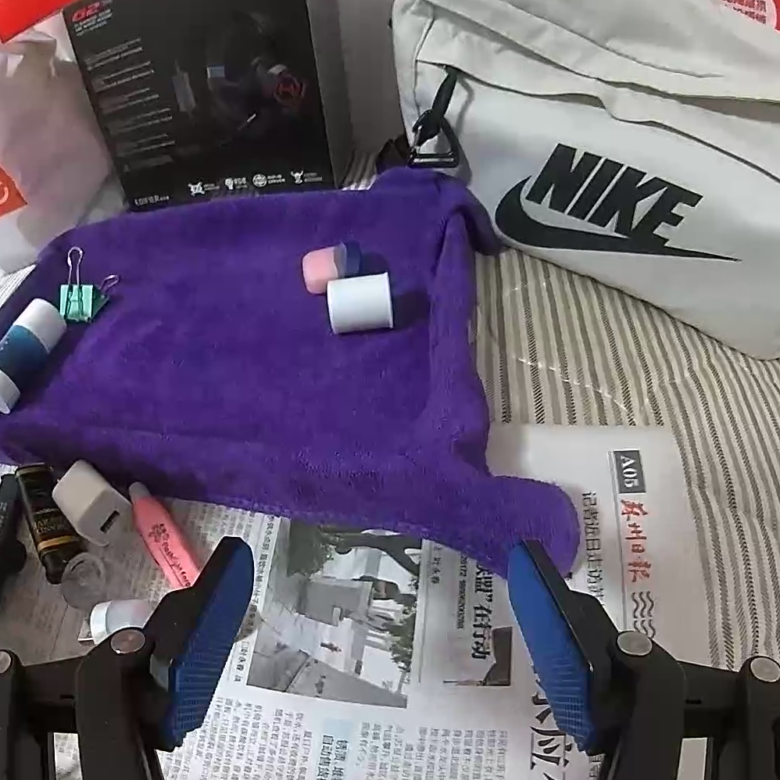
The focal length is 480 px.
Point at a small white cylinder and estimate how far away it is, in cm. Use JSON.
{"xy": [360, 305], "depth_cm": 23.7}
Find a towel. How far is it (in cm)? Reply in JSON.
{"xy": [212, 383], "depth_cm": 24.3}
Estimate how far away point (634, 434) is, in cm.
19.7
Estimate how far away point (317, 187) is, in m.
0.369
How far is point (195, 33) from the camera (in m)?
0.252
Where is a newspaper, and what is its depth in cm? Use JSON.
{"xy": [381, 750], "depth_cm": 13.9}
